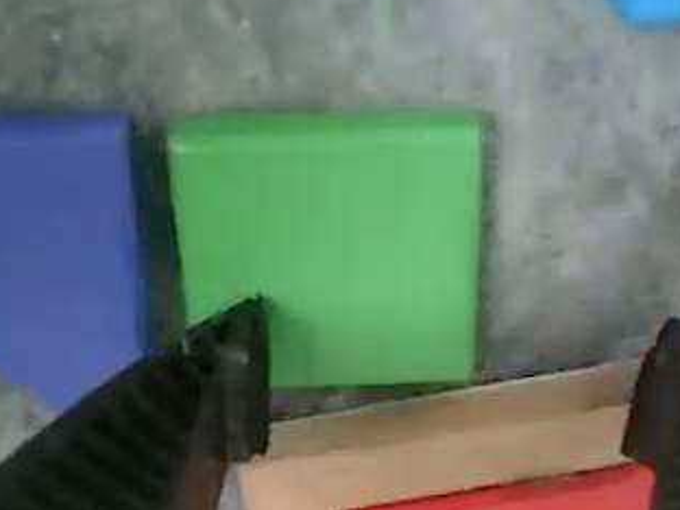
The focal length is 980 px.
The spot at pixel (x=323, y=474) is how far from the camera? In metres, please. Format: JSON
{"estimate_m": 0.130}
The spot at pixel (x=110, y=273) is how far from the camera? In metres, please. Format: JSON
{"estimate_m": 0.117}
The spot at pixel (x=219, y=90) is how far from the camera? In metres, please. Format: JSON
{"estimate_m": 0.116}
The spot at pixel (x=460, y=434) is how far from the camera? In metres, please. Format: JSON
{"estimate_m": 0.130}
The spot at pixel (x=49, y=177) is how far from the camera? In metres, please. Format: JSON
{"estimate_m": 0.111}
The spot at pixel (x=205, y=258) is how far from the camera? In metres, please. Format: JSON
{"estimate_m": 0.119}
